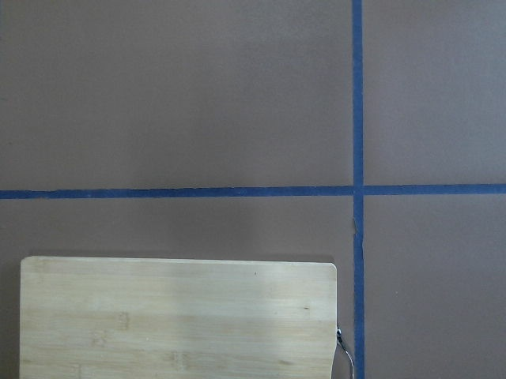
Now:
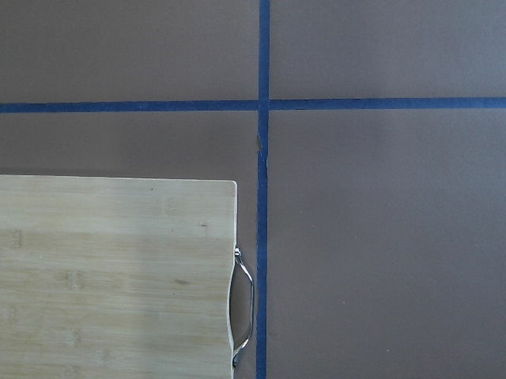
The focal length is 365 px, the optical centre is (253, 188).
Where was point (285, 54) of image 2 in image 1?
[378, 142]
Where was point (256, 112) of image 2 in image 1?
[351, 197]
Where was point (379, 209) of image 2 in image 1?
[473, 290]
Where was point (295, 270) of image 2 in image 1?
[392, 348]
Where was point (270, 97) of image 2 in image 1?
[365, 183]
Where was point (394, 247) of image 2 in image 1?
[487, 326]
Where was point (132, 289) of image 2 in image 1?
[237, 369]
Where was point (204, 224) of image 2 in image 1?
[306, 307]
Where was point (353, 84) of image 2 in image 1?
[444, 171]
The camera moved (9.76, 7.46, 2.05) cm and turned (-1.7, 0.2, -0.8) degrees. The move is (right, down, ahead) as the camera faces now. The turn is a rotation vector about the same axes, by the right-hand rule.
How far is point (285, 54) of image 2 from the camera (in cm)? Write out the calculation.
Match in image 1: (378, 142)
Lens distortion: small
Without the rotation = (378, 142) rotated by (1.7, -0.2, 0.8) degrees = (378, 133)
Shift in x = 378 - 285 = 93 px
Pixels from centre = 378 - 253 = 125 px
Depth = (focal length * move right - pixels from centre * move ahead) / shift = (365 * 9.76 - 125 * 2.05) / 93 = (3562.4 - 256.25) / 93 = 3306.15 / 93 = 35.6 cm
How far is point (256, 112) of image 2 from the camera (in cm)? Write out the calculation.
Match in image 1: (351, 197)
Lens distortion: small
Without the rotation = (351, 197) rotated by (1.7, -0.2, 0.8) degrees = (350, 188)
Shift in x = 350 - 256 = 94 px
Pixels from centre = 350 - 253 = 97 px
Depth = (focal length * move right - pixels from centre * move ahead) / shift = (365 * 9.76 - 97 * 2.05) / 94 = (3562.4 - 198.85) / 94 = 3363.55 / 94 = 35.8 cm
